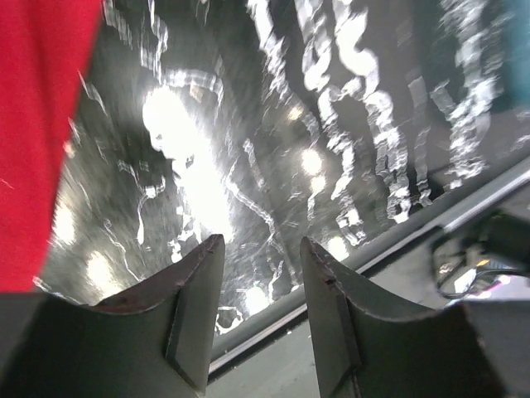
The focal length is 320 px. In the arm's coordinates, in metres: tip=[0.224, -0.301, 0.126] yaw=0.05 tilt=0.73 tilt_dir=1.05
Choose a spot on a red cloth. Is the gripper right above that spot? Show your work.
Red cloth: at (48, 35)
Spot straight below the gripper: (199, 190)
Error right in the image ≈ -0.085 m
Error up in the image ≈ 0.099 m
Image right, in the arm's axes = (cos(yaw), sin(yaw)) = (cos(0.05), sin(0.05)) = (0.999, 0.050)
Image up, in the arm's axes = (-sin(yaw), cos(yaw)) = (-0.050, 0.999)
Move = error right × image right + error up × image up = -0.085 × (0.999, 0.050) + 0.099 × (-0.050, 0.999) = (-0.090, 0.095) m
Goal = tip + move = (0.224, -0.301) + (-0.090, 0.095) = (0.134, -0.206) m
Length of the move = √((-0.090)² + 0.095²) = 0.131 m
Lined up (within 0.02 m)? 0.131 ≥ 0.02, so no
